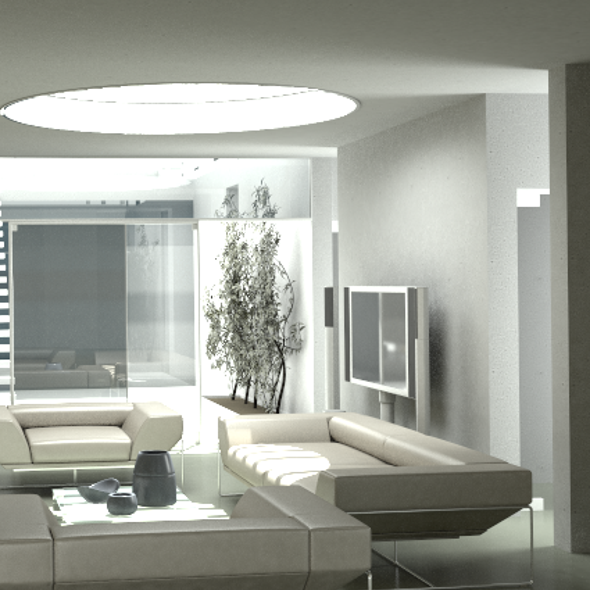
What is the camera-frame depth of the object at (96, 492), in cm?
739.5
